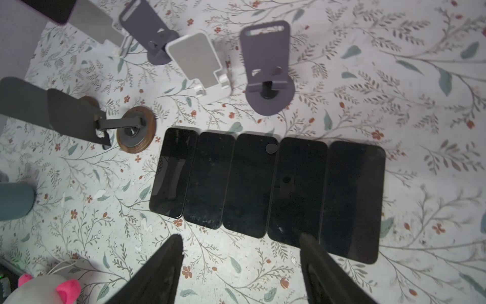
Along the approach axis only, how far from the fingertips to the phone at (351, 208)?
about 109 mm
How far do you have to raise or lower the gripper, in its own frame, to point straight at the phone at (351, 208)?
87 mm down
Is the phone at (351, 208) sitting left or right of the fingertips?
right
